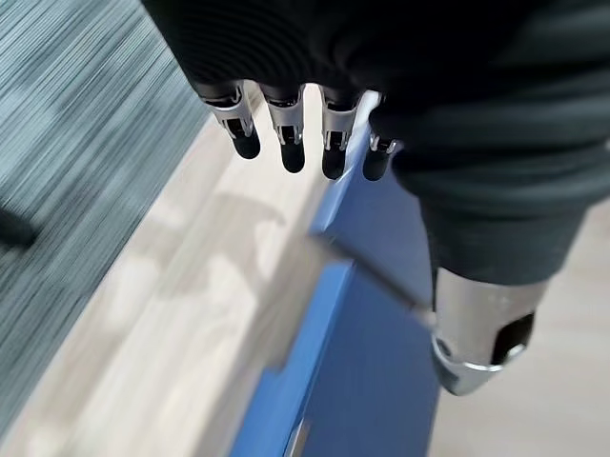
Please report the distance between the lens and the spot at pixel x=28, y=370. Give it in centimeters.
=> Maybe 48.9 cm.
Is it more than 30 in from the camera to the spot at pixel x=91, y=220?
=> no
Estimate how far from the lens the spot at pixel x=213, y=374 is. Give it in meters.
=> 0.258 m, roughly.
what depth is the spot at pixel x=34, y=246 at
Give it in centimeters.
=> The spot at pixel x=34, y=246 sits about 50.2 cm away.
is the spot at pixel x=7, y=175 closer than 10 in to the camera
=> no
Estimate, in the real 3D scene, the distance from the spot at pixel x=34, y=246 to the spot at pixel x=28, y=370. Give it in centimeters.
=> roughly 20.7 cm
